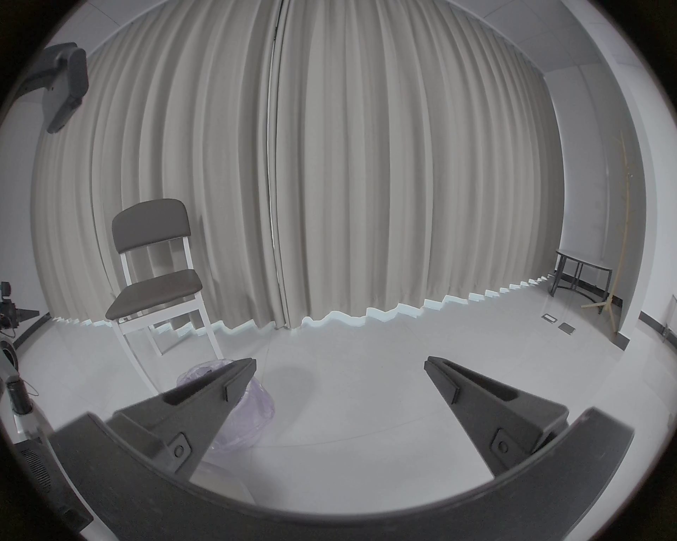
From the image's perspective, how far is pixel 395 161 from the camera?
846mm

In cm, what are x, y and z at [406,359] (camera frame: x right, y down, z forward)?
(32.5, 41.5, 77.5)

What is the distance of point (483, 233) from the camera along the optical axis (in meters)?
1.093

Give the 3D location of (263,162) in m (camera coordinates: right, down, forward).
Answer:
(-0.347, -0.508, 0.743)

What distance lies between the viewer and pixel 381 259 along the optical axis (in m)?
1.025

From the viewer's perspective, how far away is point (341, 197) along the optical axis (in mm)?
902

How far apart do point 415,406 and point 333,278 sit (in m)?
0.756

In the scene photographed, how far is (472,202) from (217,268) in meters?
1.632

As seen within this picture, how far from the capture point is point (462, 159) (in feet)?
3.013

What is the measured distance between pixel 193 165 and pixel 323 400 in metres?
1.289

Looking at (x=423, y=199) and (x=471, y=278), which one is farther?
(x=471, y=278)

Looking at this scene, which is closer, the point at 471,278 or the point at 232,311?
the point at 232,311

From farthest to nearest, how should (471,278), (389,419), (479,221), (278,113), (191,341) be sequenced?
(471,278)
(479,221)
(191,341)
(278,113)
(389,419)

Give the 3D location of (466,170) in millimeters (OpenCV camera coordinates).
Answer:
(851, -662, 945)

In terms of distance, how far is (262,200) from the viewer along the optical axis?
0.797m

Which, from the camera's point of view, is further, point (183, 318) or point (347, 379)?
point (183, 318)

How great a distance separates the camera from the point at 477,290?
4.082 ft

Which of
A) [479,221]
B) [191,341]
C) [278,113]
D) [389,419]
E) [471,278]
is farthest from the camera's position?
[471,278]

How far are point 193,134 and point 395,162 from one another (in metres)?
1.112

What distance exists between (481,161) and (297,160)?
1.195 m

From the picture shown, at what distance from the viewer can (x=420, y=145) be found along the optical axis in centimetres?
84.6

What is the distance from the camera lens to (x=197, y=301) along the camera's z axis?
1.849 ft

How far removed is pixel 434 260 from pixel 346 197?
697 millimetres
